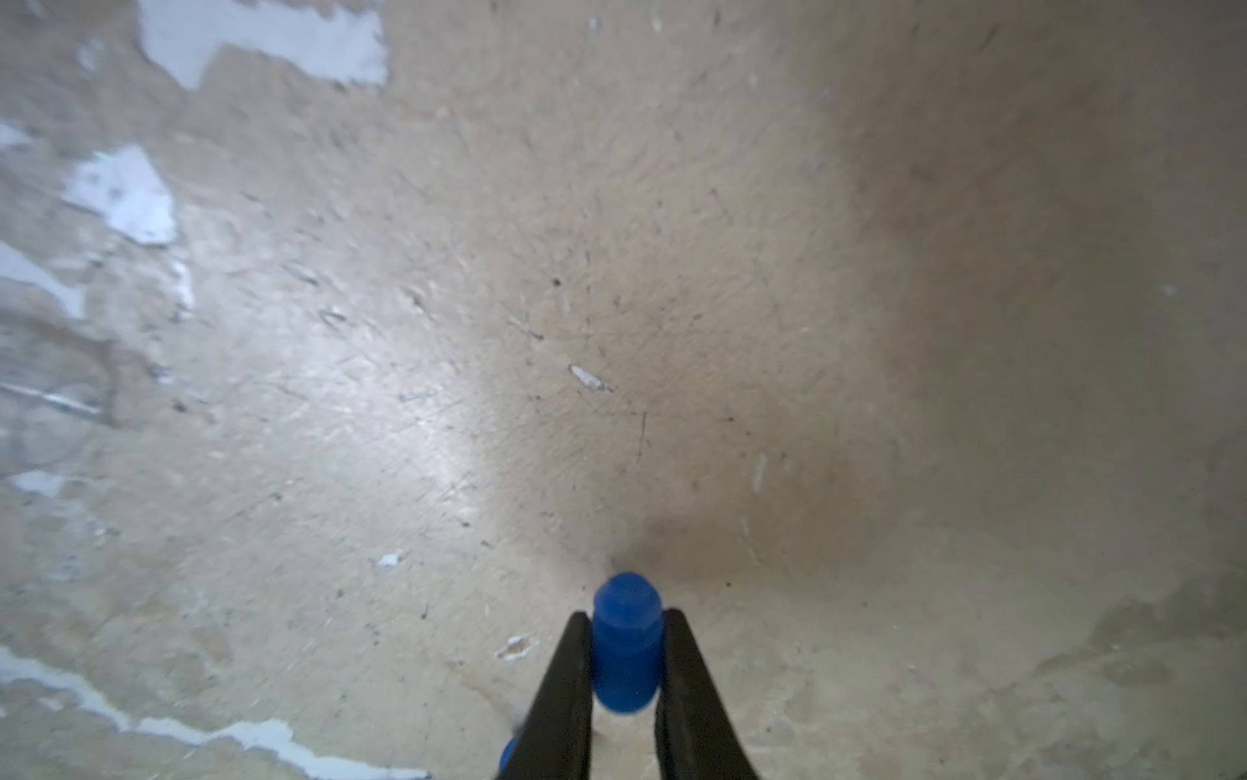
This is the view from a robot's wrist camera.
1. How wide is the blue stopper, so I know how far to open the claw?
About 1.3cm.
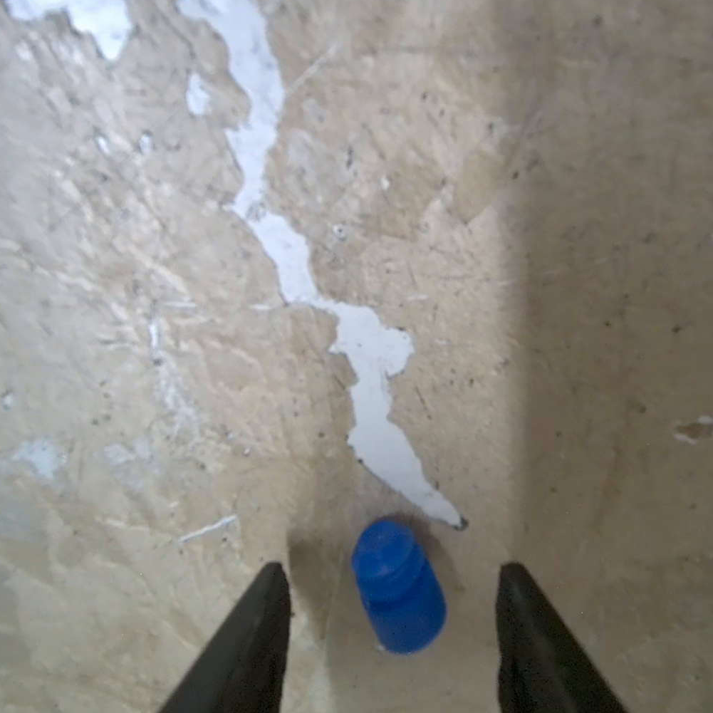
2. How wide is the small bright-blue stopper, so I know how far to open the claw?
About 1.5cm.
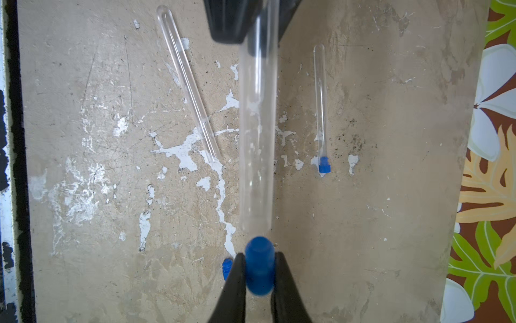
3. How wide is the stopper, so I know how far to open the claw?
About 1.3cm.
